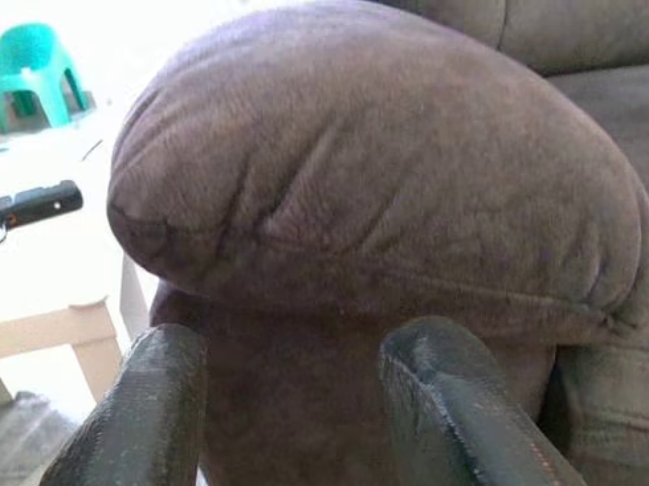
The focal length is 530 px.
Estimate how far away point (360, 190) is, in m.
0.191
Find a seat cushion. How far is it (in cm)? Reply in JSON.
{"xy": [333, 158], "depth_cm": 19.0}
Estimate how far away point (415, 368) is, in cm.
8.1
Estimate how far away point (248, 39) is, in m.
0.233
